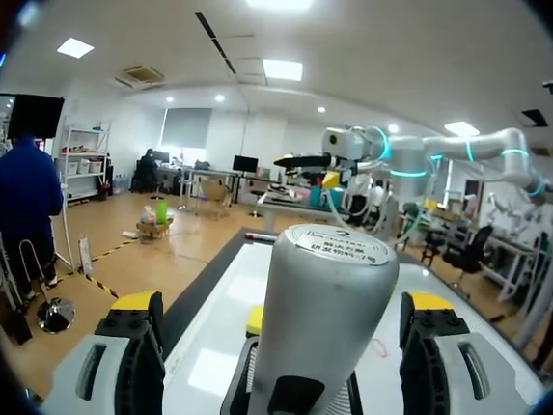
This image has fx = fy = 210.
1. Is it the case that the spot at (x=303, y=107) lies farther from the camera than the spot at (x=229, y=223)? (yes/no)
Yes.
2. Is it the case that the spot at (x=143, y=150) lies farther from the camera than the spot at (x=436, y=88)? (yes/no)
Yes.
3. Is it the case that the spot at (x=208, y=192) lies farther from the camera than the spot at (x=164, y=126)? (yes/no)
No.
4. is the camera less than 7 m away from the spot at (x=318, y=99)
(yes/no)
Yes.
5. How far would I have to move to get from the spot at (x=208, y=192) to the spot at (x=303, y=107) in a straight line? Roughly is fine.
Approx. 2.8 m.
